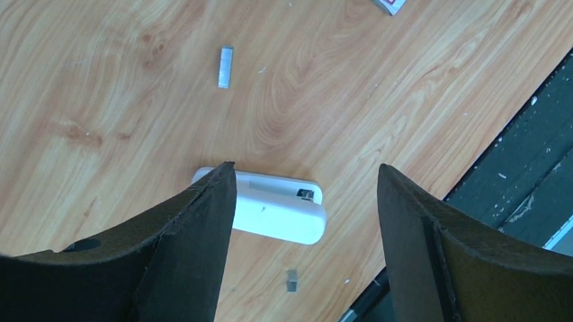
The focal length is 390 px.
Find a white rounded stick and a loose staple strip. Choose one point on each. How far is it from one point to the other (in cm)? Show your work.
White rounded stick: pixel (279, 212), depth ≈ 28.0 cm
Loose staple strip: pixel (226, 67), depth ≈ 27.9 cm
Offset in the image plane ≈ 11.1 cm
Depth offset = 28.0 - 27.9 = 0.1 cm
Straight-line distance = sqrt(offset in the image plane^2 + depth offset^2) = sqrt(11.1^2 + 0.1^2) = 11.1 cm
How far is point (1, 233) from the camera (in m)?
0.31
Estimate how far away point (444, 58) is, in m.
0.31
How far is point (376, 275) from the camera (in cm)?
37.2
